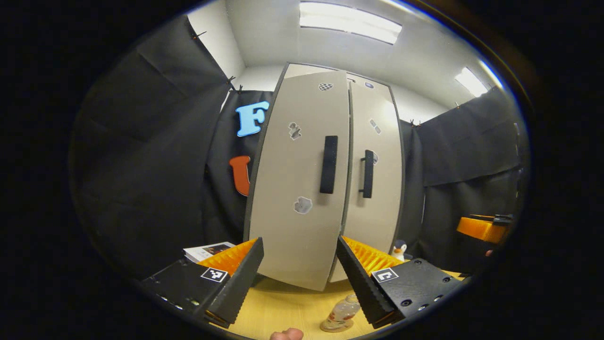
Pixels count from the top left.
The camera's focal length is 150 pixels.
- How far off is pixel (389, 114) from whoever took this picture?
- From where the picture was taken, pixel (389, 114) is about 43.6 cm away.
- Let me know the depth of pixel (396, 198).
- Pixel (396, 198) is at a depth of 40.5 cm.
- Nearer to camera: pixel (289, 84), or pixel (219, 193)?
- The nearer to the camera, of pixel (289, 84) and pixel (219, 193), is pixel (289, 84).
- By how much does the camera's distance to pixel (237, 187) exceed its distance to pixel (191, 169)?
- With pixel (191, 169) set to zero depth, pixel (237, 187) sits at 18.4 cm.
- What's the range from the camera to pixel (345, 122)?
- From the lens, pixel (345, 122) is about 33.8 cm away.
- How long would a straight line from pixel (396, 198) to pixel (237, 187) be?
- The estimated distance from pixel (237, 187) to pixel (396, 198) is 84.8 cm.
